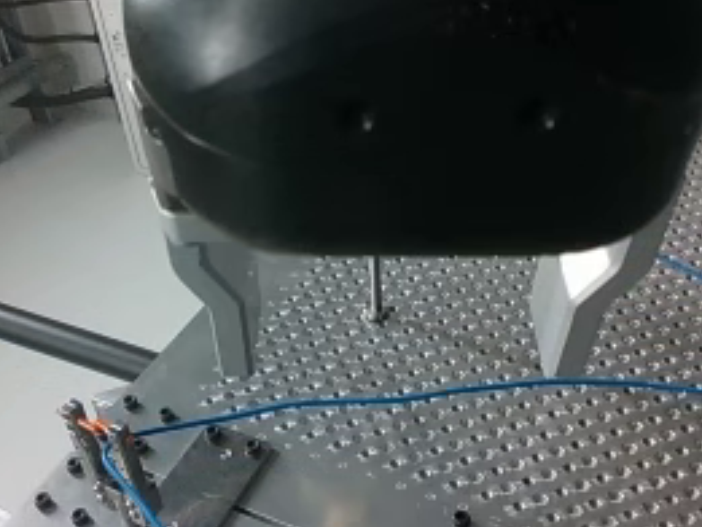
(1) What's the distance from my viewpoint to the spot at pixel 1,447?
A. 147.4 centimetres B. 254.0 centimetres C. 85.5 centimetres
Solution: A
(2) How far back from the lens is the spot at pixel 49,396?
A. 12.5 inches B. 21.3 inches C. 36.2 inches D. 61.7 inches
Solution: D
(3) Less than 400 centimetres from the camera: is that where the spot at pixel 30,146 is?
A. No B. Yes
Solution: B
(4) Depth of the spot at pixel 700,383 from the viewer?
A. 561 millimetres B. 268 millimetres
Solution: A
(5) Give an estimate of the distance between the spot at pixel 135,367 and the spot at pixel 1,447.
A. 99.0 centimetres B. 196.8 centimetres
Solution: A
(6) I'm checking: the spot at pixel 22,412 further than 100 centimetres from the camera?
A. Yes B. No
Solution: A
